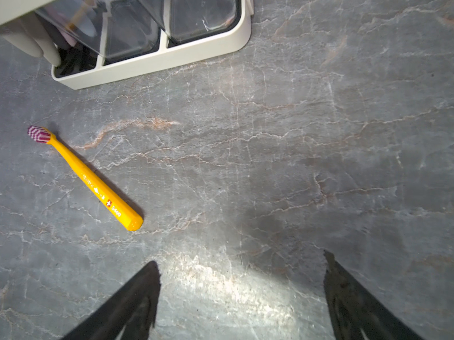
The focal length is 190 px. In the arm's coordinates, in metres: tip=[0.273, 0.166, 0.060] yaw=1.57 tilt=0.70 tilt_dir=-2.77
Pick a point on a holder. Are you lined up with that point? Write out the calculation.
Holder: pixel (155, 63)
Spot straight below the gripper: (260, 250)
Gap right in the picture ≈ -0.099 m
Gap up in the picture ≈ 0.156 m
Picture right, in the arm's axes = (cos(yaw), sin(yaw)) = (cos(1.57), sin(1.57)) = (0.001, 1.000)
Picture up, in the arm's axes = (-sin(yaw), cos(yaw)) = (-1.000, 0.001)
Move = gap right × picture right + gap up × picture up = -0.099 × (0.001, 1.000) + 0.156 × (-1.000, 0.001) = (-0.156, -0.099) m
Target = tip + move = (0.273, 0.166) + (-0.156, -0.099) = (0.117, 0.067) m
Distance to move = √((-0.156)² + (-0.099)²) = 0.185 m
Lined up (within 0.02 m)? 0.185 ≥ 0.02, so no
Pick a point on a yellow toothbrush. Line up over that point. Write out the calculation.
Yellow toothbrush: pixel (90, 179)
Spot straight below the gripper: (260, 250)
Gap right in the picture ≈ -0.169 m
Gap up in the picture ≈ 0.053 m
Picture right, in the arm's axes = (cos(yaw), sin(yaw)) = (cos(1.57), sin(1.57)) = (0.001, 1.000)
Picture up, in the arm's axes = (-sin(yaw), cos(yaw)) = (-1.000, 0.001)
Move = gap right × picture right + gap up × picture up = -0.169 × (0.001, 1.000) + 0.053 × (-1.000, 0.001) = (-0.053, -0.169) m
Target = tip + move = (0.273, 0.166) + (-0.053, -0.169) = (0.220, -0.003) m
Distance to move = √((-0.053)² + (-0.169)²) = 0.177 m
Lined up already (within 0.02 m)? 0.177 ≥ 0.02, so no
